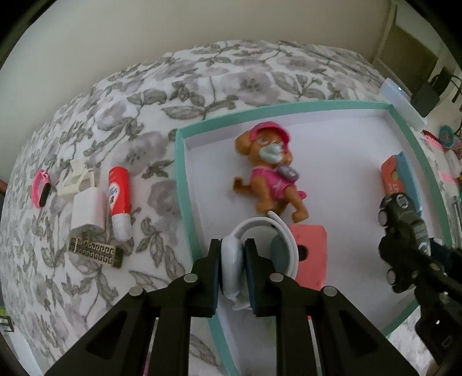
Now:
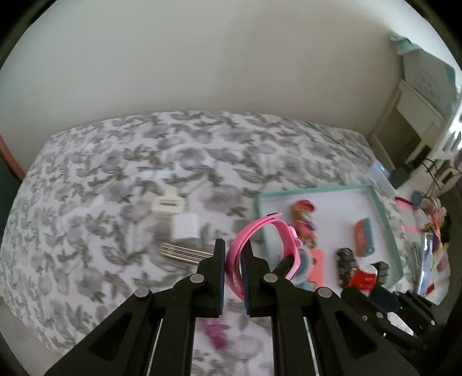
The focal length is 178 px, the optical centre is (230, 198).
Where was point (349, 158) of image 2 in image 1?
[349, 75]
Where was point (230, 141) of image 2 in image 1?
[164, 78]
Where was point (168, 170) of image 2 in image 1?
[88, 139]
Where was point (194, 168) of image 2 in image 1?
[115, 126]
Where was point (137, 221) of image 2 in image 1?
[60, 211]
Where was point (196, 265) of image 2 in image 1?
[107, 263]
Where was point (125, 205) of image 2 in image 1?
[54, 195]
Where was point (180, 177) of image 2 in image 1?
[99, 143]
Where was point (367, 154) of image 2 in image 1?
[374, 74]
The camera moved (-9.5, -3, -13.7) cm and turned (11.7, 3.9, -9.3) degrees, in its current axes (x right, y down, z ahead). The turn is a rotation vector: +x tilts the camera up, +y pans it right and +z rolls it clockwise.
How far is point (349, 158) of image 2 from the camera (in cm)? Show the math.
In image 1: (349, 75)
Lens distortion: too large to triangulate
Estimated depth ≈ 39.9 cm
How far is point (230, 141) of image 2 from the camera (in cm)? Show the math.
In image 1: (164, 78)
Lens distortion: too large to triangulate
Estimated depth ≈ 39.2 cm
